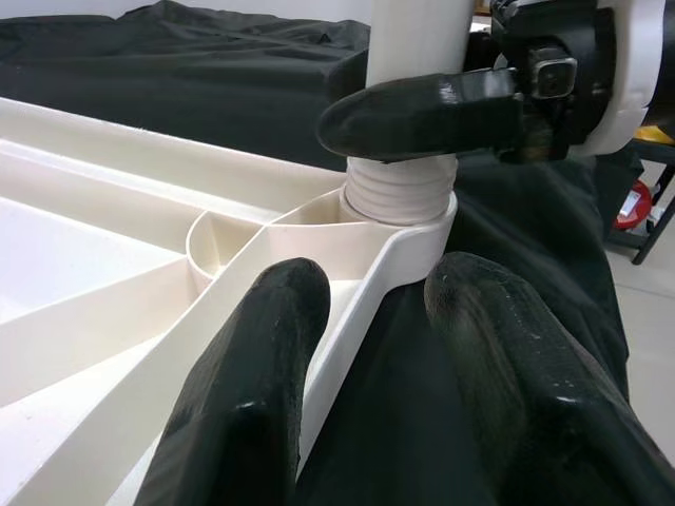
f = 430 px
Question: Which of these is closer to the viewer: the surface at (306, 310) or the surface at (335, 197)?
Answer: the surface at (306, 310)

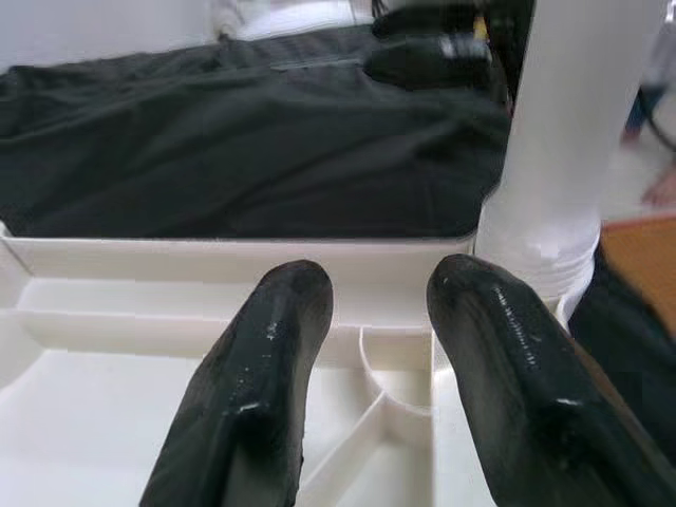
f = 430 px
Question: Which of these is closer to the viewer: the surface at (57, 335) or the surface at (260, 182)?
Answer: the surface at (57, 335)

